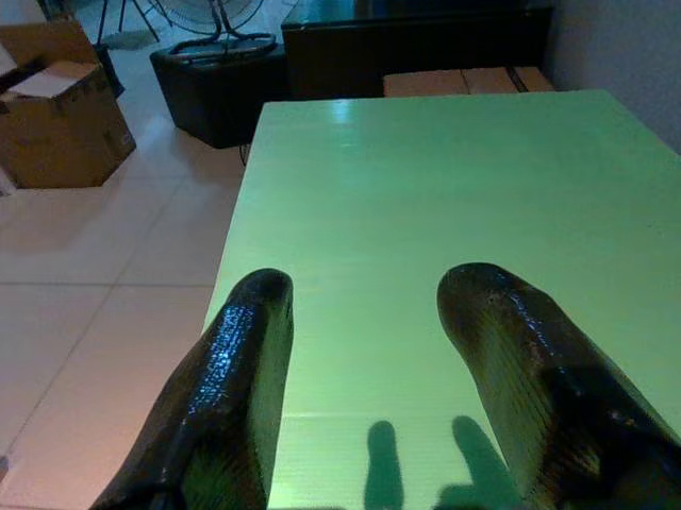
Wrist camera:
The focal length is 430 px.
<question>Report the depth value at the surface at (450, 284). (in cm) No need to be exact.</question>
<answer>about 10 centimeters</answer>
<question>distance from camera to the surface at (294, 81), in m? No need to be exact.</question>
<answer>about 0.90 meters</answer>
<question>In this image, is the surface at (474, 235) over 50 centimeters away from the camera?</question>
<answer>no</answer>
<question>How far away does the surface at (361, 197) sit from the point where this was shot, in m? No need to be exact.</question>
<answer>about 0.41 meters</answer>
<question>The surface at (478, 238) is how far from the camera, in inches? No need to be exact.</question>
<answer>about 14 inches</answer>
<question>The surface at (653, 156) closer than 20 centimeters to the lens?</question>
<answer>no</answer>
